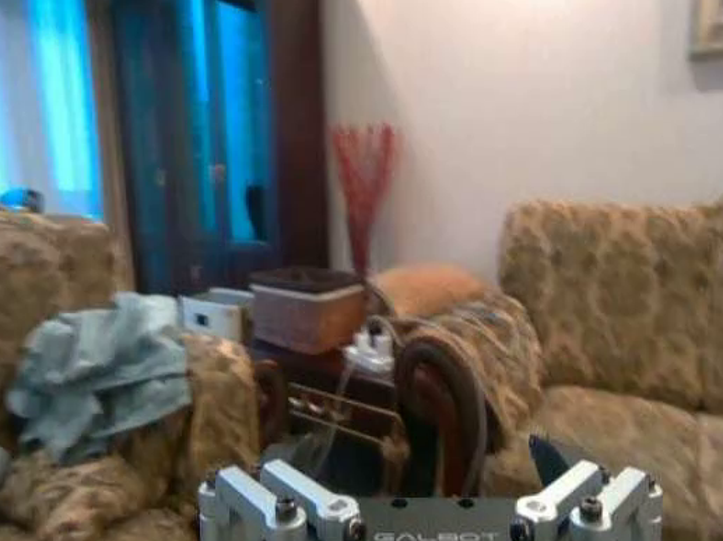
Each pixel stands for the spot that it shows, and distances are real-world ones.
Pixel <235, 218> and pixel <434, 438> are 1.7 metres apart.
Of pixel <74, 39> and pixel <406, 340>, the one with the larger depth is pixel <74, 39>.
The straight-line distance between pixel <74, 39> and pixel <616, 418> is 3.7 metres.
